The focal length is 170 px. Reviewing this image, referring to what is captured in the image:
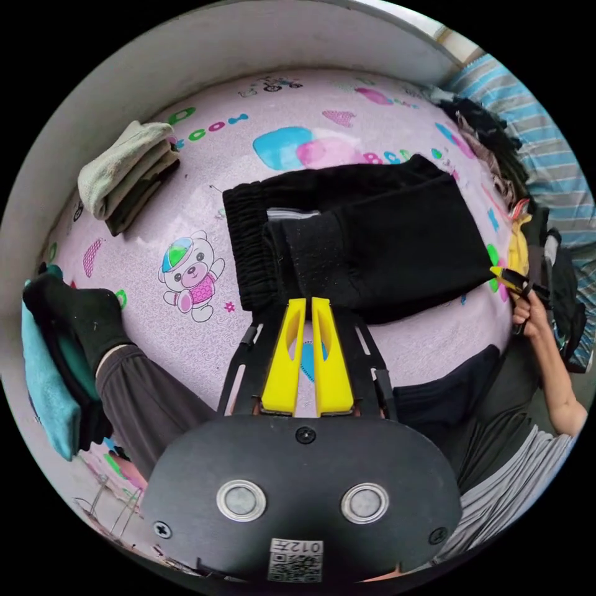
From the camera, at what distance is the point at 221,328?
308mm

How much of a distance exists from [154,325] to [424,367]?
24.62 inches

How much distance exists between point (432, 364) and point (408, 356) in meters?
0.09

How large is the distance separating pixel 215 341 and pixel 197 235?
217 millimetres

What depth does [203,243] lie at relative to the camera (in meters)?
0.31

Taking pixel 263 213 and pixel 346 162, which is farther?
pixel 346 162

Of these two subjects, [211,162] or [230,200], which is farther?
[211,162]

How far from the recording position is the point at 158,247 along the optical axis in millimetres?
300

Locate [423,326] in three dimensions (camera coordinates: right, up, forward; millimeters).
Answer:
(279, -54, 345)

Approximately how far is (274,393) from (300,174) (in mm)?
346

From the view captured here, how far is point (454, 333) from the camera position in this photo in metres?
0.35

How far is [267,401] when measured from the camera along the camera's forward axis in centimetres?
6.2

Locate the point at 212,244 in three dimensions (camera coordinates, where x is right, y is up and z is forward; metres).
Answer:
(-0.178, 0.116, 0.311)

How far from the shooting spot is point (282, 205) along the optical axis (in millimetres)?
280

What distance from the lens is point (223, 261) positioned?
12.28 inches

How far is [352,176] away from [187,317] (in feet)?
1.44

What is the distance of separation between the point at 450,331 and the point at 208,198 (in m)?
0.67

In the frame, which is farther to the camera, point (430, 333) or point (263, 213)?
point (430, 333)

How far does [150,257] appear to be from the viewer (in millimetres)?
298

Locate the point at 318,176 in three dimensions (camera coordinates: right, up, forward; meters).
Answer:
(0.030, 0.241, 0.281)

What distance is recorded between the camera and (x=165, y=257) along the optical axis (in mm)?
301
